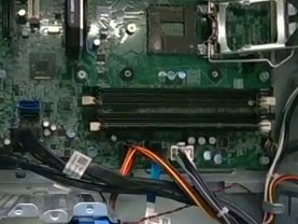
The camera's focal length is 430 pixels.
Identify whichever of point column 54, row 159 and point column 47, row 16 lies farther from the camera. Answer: Point column 47, row 16
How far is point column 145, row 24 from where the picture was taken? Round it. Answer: 15 inches
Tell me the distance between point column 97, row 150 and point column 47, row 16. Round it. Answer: 5 inches
